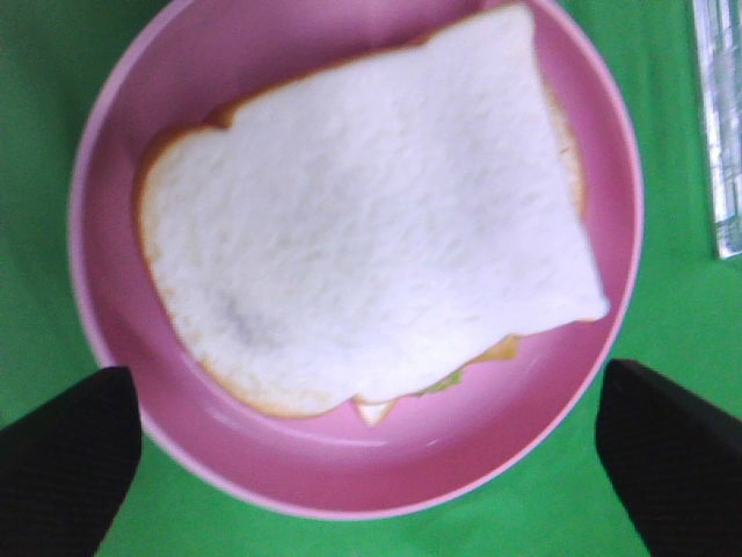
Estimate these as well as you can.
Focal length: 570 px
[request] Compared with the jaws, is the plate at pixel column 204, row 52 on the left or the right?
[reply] left
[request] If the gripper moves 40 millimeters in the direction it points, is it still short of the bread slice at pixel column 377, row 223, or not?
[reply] yes
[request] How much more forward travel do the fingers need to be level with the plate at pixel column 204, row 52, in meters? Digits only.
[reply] 0.089
